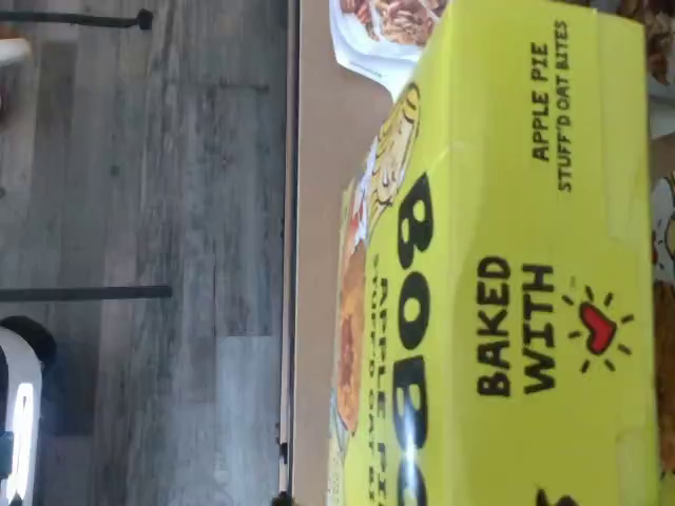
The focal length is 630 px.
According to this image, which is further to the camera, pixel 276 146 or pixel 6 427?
pixel 276 146

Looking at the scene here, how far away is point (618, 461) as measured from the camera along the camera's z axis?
4.95 inches

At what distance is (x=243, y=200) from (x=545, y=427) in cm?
94.7

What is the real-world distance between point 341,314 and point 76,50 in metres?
1.01

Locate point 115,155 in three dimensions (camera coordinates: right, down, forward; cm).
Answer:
(-37.3, -17.6, 103.3)

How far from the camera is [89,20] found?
3.545 feet

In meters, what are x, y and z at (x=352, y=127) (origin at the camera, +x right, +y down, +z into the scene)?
(0.003, -0.065, 0.301)

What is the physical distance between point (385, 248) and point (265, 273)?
2.786ft

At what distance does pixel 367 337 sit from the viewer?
19.2cm

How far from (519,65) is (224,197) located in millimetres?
928

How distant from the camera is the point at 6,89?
3.410 ft

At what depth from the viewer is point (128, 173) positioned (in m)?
1.03

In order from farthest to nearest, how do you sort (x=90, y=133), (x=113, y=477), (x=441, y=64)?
(x=90, y=133) > (x=113, y=477) > (x=441, y=64)

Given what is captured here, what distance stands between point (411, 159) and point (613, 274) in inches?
2.20

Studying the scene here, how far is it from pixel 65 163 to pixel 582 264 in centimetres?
103.0

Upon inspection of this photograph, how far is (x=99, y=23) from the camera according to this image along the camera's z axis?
1.08m

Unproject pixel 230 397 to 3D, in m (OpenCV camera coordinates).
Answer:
(-0.177, 0.203, 0.969)

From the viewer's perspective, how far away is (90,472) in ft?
3.03

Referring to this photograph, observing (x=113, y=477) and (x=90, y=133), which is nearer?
(x=113, y=477)

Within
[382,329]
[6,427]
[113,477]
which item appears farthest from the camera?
[113,477]

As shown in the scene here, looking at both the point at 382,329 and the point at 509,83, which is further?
the point at 382,329

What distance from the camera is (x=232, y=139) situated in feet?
3.48

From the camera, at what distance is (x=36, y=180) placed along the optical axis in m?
1.01
